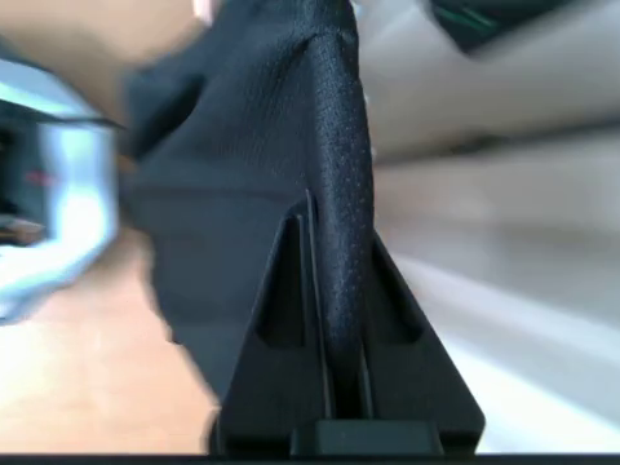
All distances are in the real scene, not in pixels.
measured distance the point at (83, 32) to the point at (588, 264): 120.7 centimetres
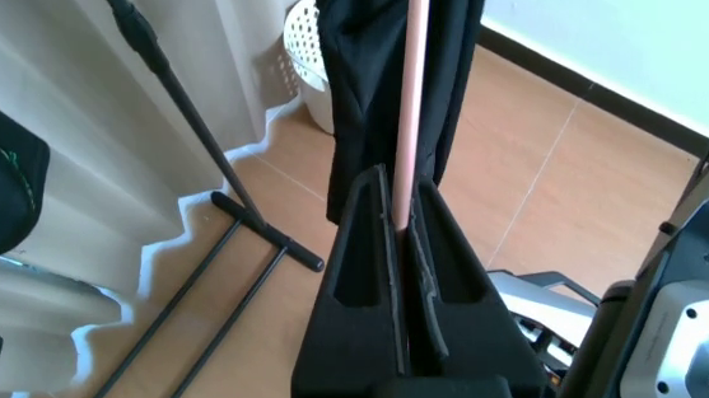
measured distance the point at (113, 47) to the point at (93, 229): 45.7 centimetres
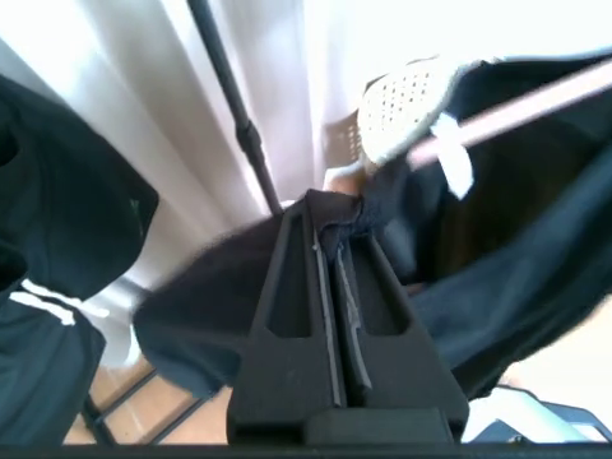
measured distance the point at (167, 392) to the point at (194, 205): 61.1 centimetres
